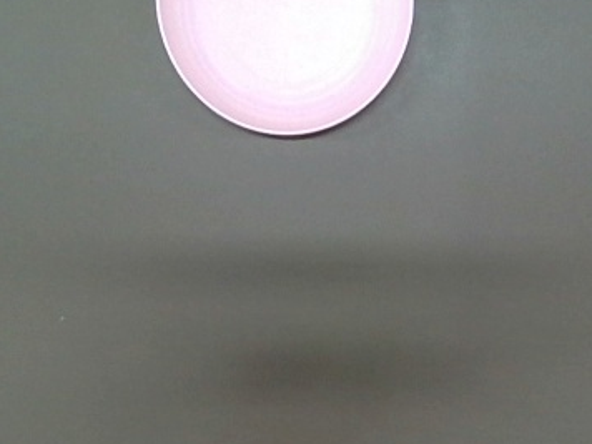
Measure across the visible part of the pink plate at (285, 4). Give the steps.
True span ~ 19.6 cm
Opposite edges: (157, 9), (413, 9)
Apparent span = 413 - 157 = 256 px
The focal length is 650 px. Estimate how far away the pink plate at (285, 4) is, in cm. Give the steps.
Distance from the camera = focal length * true span / apparent span = 650 * 19.6 / 256 = 49.8 cm
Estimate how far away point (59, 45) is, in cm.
52.0
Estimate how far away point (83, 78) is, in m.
0.526
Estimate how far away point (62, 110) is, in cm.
53.2
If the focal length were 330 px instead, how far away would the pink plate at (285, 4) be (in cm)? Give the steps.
Distance from the camera = focal length * true span / apparent span = 330 * 19.6 / 256 = 25.3 cm
